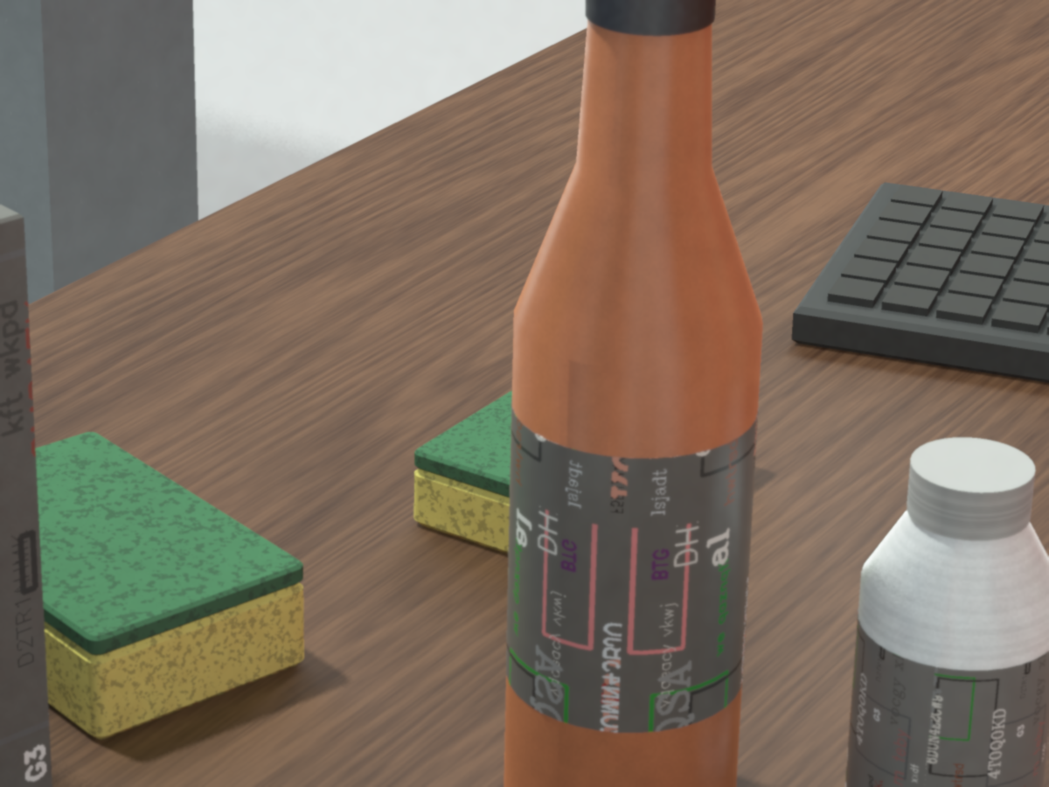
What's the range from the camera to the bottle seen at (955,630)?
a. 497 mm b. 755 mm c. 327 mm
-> b.
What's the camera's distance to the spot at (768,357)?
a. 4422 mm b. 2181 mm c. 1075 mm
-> c.
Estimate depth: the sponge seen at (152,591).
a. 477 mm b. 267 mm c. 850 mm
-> c.
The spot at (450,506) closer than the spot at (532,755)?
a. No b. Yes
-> a.
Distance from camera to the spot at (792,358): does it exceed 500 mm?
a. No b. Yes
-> b.
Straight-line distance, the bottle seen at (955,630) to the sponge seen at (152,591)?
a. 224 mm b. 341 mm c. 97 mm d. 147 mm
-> a.
